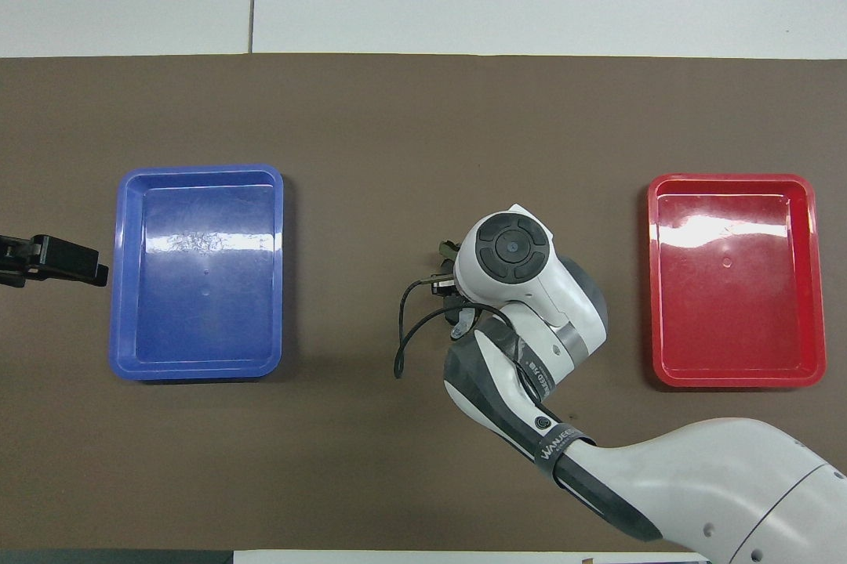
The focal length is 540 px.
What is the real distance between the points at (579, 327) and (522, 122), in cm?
48.1
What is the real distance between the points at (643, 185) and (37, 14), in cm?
107.1
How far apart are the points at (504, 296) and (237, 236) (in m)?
0.54
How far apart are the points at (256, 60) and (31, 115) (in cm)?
38.5
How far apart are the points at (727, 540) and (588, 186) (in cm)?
61.0
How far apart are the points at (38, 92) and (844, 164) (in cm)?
135.3
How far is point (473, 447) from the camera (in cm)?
83.0
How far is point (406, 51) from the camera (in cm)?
90.4
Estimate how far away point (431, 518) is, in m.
0.81
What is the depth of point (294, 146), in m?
0.89
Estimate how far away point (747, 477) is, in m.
0.37
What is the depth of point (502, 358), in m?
0.51
